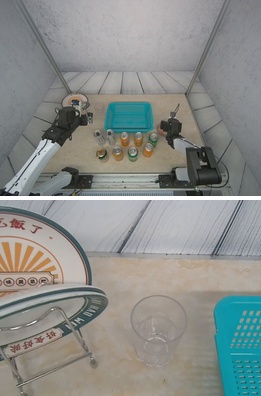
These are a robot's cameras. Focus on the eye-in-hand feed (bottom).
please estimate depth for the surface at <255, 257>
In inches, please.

The camera is 21.1 inches from the surface at <255, 257>.

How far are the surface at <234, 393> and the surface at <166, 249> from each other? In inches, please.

roughly 14.6 inches

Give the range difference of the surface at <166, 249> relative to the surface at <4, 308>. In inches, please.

The surface at <166, 249> sits 14.0 inches further back.

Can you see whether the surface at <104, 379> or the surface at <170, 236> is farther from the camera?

The surface at <170, 236> is further.

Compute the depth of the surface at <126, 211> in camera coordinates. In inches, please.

Approximately 19.8 inches.

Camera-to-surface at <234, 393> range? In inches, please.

It's 9.5 inches away.

